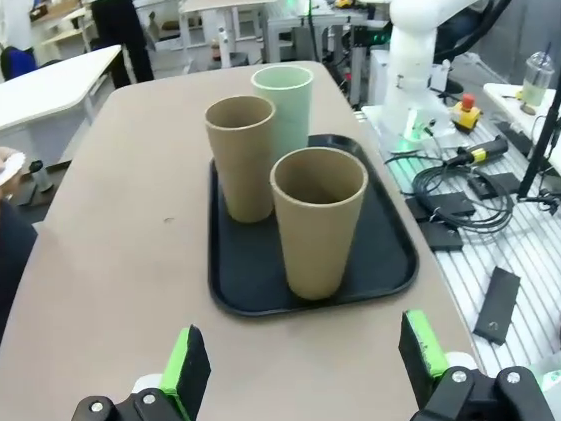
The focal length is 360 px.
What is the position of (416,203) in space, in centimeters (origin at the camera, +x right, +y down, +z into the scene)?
(28.7, -1.6, 73.0)

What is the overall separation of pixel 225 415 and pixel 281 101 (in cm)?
38.4

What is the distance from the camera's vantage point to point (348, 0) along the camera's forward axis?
2113mm

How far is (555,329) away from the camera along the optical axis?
48.9cm

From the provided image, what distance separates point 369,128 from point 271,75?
0.494 m

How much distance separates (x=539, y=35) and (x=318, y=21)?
2.144 metres

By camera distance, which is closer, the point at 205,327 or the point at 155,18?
the point at 205,327

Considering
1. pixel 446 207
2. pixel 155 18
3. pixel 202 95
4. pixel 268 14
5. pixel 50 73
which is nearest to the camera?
pixel 446 207

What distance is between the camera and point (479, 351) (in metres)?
0.486

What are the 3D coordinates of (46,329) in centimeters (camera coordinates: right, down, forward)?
(-30.6, 15.3, 38.6)

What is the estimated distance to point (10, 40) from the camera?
8.748 feet

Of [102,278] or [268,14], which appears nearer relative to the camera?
[102,278]

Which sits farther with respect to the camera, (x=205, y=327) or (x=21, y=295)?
(x=21, y=295)

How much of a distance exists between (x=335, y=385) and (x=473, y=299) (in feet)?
1.188

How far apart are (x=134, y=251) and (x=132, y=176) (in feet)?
0.602

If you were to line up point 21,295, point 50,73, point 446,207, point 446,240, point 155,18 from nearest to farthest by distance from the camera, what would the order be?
point 21,295 → point 446,240 → point 446,207 → point 50,73 → point 155,18

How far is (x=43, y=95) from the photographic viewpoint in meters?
1.021

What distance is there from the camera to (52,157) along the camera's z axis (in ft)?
6.696

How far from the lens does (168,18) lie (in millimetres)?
3726

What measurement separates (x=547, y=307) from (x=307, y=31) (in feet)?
7.352

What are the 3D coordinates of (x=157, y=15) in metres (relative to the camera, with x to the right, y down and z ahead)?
(-1.444, -2.318, 3.691)

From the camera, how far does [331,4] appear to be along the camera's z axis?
2133mm

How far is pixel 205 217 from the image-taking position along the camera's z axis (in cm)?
52.1
